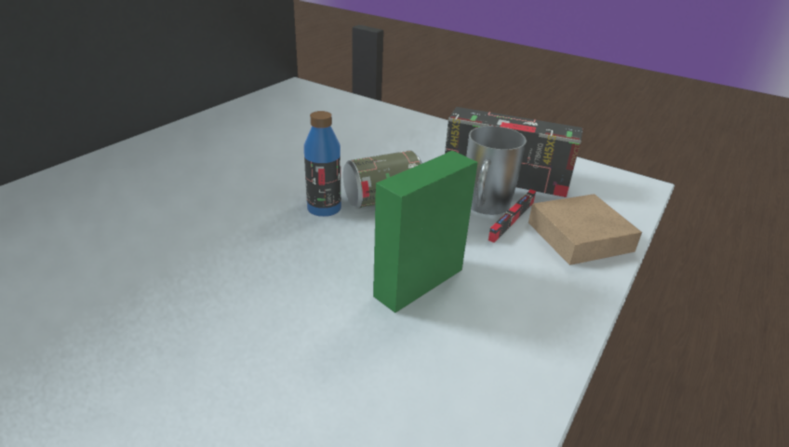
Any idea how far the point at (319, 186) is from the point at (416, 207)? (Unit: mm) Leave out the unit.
243
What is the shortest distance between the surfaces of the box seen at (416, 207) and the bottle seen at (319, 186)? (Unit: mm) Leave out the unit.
175
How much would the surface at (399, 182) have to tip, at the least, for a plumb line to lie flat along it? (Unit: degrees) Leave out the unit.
90
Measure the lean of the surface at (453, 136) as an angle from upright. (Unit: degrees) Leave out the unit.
0
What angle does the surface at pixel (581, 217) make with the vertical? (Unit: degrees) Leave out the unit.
90
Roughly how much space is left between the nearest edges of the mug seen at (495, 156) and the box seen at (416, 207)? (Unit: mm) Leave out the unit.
99
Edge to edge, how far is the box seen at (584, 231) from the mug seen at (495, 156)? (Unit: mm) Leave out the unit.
39
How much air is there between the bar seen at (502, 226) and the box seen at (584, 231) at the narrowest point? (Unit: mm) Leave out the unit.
17
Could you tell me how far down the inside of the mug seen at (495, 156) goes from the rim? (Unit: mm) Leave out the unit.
110
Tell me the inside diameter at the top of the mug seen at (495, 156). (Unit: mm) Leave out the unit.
81
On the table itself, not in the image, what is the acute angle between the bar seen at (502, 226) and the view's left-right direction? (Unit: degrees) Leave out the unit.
54
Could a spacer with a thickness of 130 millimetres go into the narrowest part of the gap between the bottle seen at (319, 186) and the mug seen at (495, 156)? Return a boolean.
true
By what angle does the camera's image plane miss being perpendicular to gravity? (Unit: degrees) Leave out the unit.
56
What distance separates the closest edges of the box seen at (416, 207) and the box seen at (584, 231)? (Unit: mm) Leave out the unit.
146
